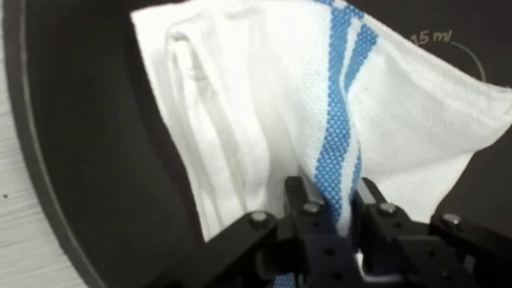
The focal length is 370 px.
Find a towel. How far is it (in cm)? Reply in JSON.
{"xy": [294, 88], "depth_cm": 14.4}
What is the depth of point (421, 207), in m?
0.18
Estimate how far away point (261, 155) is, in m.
0.16
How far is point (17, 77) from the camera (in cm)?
11.4
